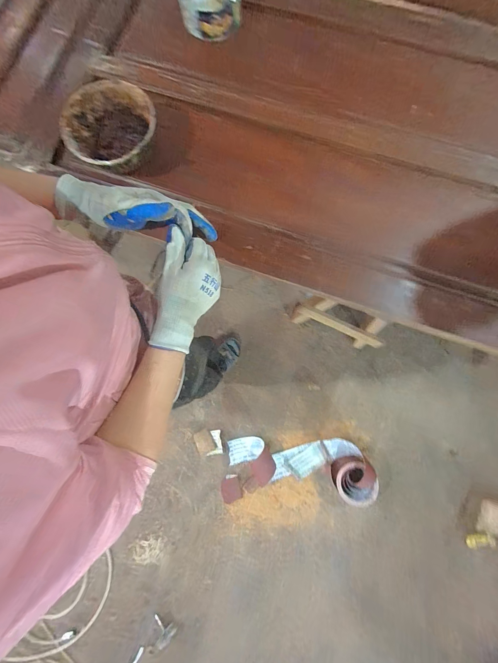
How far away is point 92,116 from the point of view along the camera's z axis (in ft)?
2.228

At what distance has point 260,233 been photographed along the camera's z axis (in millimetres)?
660

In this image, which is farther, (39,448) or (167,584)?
(167,584)

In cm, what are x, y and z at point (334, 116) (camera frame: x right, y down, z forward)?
(22.1, -56.0, 70.5)

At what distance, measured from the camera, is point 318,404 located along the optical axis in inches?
51.97

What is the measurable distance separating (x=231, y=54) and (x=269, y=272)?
67.6 cm

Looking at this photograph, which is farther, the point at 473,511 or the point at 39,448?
the point at 473,511

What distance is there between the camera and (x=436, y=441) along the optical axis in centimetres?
127.5

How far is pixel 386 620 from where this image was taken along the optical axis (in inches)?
48.72

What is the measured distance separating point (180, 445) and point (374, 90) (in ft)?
4.780

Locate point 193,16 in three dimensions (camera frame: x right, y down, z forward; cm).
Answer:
(-14.9, -84.2, 72.3)

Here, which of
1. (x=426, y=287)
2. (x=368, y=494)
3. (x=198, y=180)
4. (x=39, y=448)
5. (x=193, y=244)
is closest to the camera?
(x=39, y=448)

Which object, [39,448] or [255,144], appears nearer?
[39,448]

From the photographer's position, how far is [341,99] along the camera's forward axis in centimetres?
70.5

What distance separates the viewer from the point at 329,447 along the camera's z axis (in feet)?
4.110

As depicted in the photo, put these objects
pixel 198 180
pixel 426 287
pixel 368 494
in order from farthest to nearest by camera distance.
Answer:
pixel 368 494 > pixel 198 180 > pixel 426 287

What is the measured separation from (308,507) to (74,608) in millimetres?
1112

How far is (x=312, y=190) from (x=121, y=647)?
6.293 feet

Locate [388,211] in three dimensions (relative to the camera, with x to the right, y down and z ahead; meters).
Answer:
(0.335, -0.288, 0.650)

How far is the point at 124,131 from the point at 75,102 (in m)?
0.124

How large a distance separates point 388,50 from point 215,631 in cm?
224.3

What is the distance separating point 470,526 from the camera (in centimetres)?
119.5

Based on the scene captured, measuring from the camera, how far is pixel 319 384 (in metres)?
1.336
